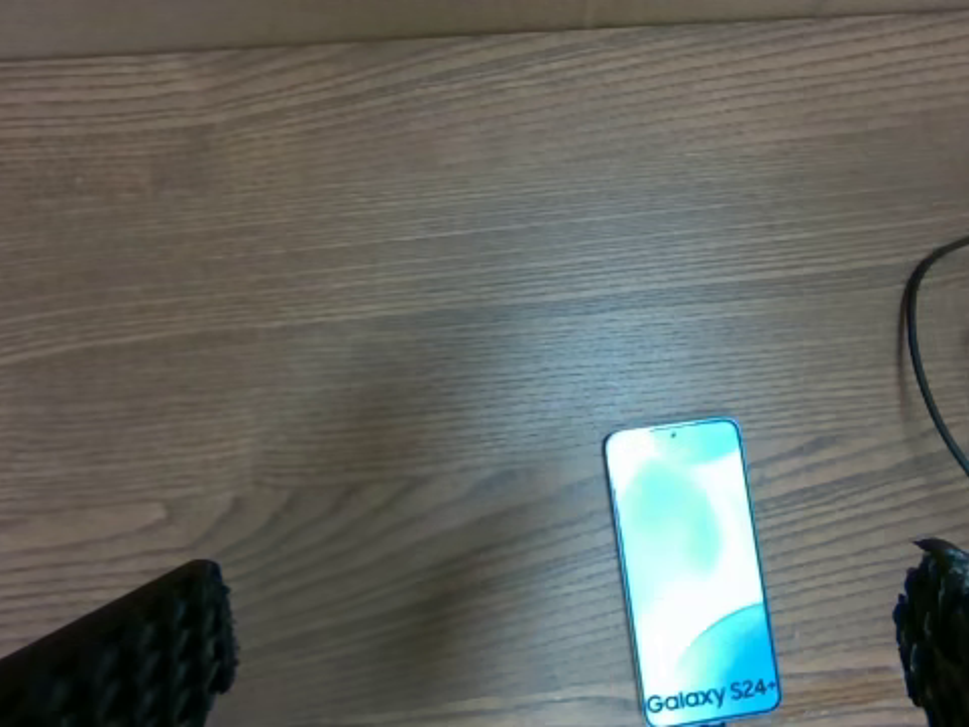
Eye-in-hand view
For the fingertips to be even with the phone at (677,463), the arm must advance 23 cm.
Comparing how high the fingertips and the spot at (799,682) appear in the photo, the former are higher.
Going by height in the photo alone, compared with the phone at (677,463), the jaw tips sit lower.
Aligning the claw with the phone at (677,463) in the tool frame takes 7 cm to the right and 13 cm down.
